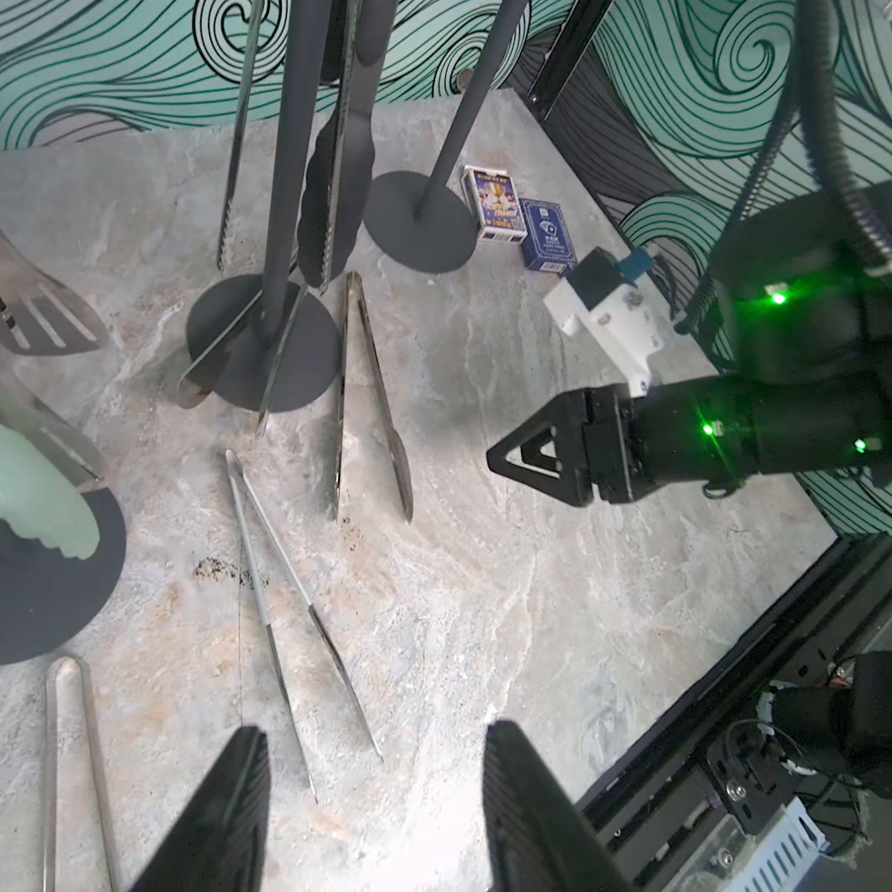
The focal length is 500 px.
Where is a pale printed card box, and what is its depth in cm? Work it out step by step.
Pixel: (494, 206)
Edge pixels: (481, 167), (507, 241)
Size in the image = √((507 − 481)² + (241 − 167)²) = 78 px
True size ≈ 10.3 cm
Distance from the camera = focal length × true size ÷ size in the image = 500 × 10.3 ÷ 78 = 66.0 cm
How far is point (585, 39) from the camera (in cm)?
71.2
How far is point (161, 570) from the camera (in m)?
0.38
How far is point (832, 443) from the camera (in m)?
0.24
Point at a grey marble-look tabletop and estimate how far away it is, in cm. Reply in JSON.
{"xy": [519, 618], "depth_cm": 44.3}
